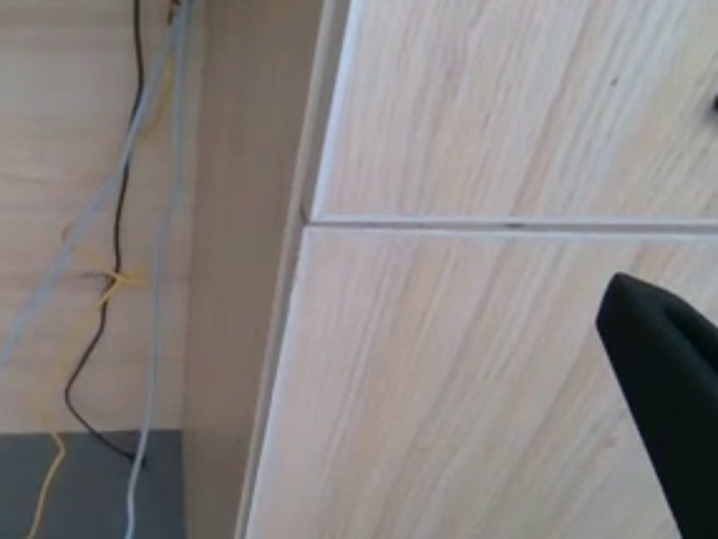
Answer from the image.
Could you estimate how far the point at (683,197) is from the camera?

39.9 centimeters

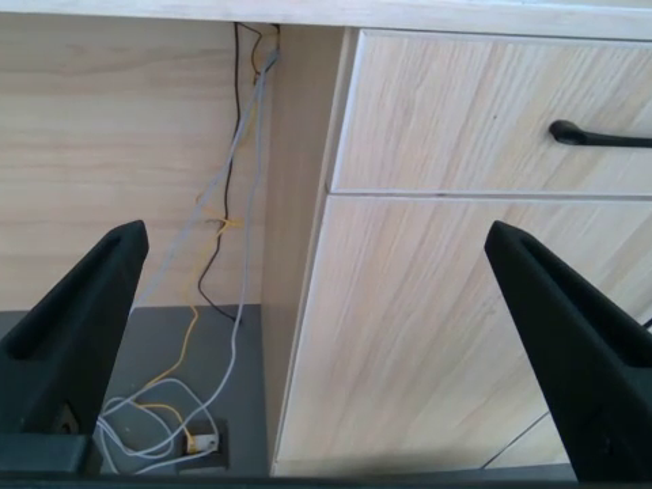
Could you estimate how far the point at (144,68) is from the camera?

70.6 centimeters

